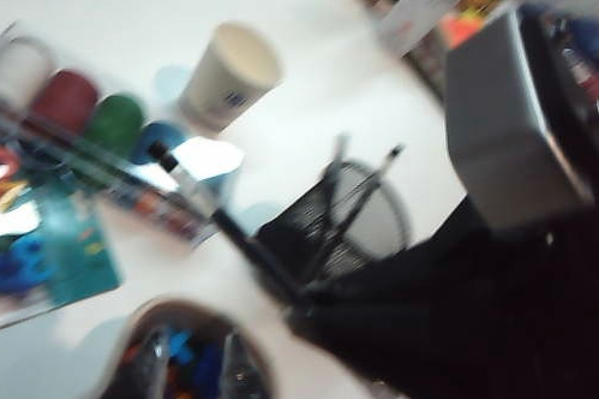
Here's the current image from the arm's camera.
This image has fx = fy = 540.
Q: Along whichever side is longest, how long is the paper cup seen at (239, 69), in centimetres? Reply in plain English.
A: The length of the paper cup seen at (239, 69) is about 9.6 centimetres.
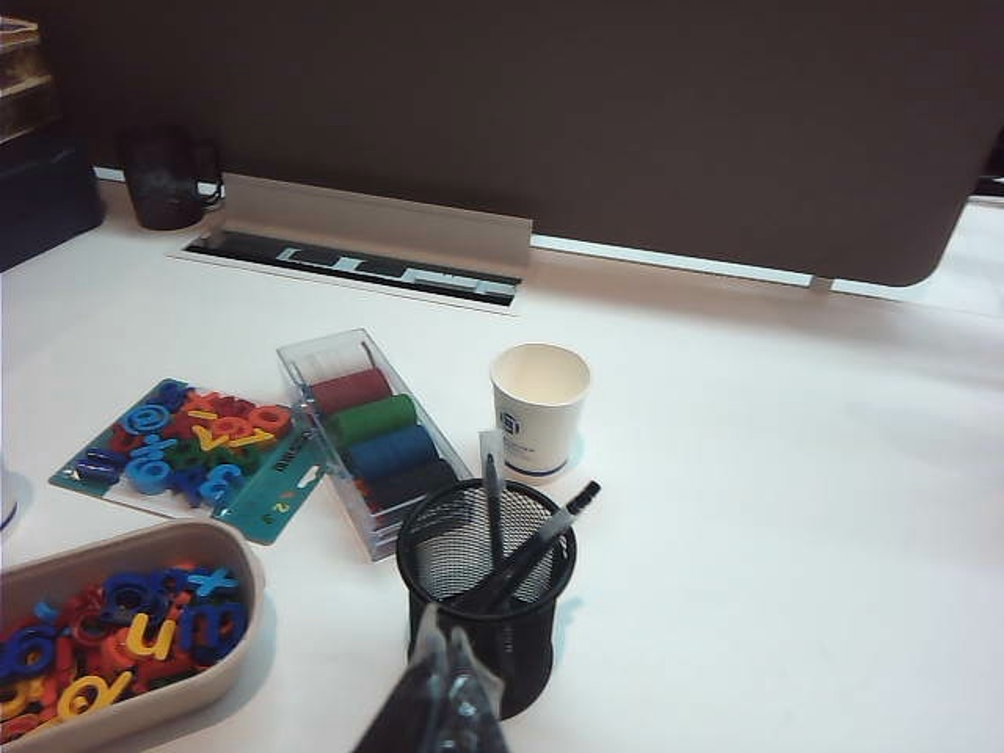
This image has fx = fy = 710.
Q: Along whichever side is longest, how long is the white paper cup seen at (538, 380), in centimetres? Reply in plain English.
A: The length of the white paper cup seen at (538, 380) is about 9.8 centimetres.
